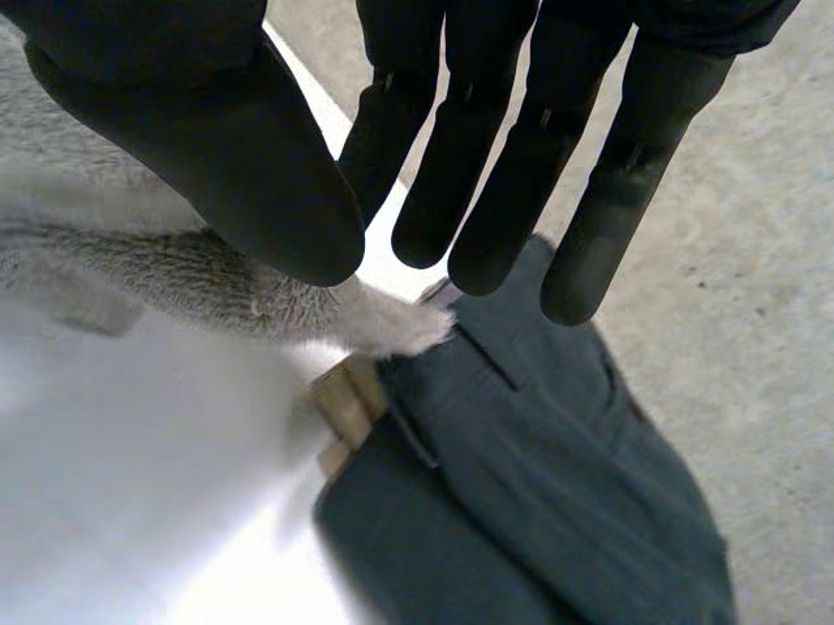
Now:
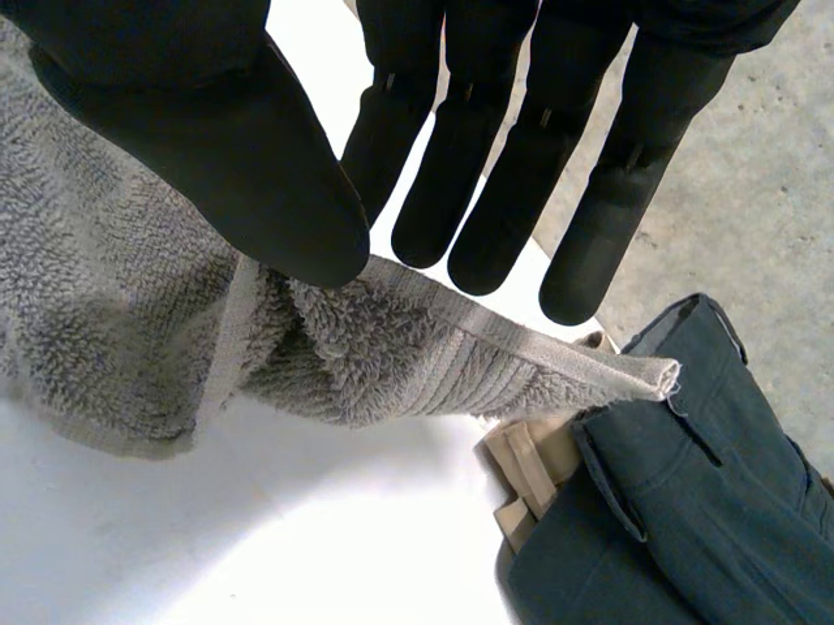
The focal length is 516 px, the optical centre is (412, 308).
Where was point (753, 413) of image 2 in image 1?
[568, 343]
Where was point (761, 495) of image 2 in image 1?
[552, 415]
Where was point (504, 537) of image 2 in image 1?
[326, 480]
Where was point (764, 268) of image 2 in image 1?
hidden
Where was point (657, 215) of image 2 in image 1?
hidden
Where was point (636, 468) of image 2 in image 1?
[425, 395]
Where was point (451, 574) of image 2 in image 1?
[254, 517]
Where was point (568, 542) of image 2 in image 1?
[374, 475]
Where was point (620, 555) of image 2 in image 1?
[420, 482]
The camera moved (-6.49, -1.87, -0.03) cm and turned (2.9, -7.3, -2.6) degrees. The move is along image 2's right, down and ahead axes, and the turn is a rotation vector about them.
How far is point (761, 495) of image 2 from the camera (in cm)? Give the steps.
Same point in image 1: (552, 415)
Lens distortion: small
With the camera's turn undone = (552, 415) rotated by (-2.9, 7.3, 2.6) degrees = (622, 456)
Shift in x = 622 - 761 = -139 px
Pixels from centre = 622 - 412 = 210 px
Depth = (focal length * move right - pixels from centre * move ahead) / shift = (516 * (-6.49) - 210 * (-0.03)) / (-139) = (-3348.84 - (-6.3)) / (-139) = -3342.54 / (-139) = 24.0 cm
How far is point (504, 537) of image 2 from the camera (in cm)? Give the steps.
Same point in image 1: (326, 480)
Lens distortion: small
With the camera's turn undone = (326, 480) rotated by (-2.9, 7.3, 2.6) degrees = (383, 504)
Shift in x = 383 - 504 = -121 px
Pixels from centre = 383 - 412 = -29 px
Depth = (focal length * move right - pixels from centre * move ahead) / shift = (516 * (-6.49) - (-29) * (-0.03)) / (-121) = (-3348.84 - 0.87) / (-121) = -3349.71 / (-121) = 27.7 cm
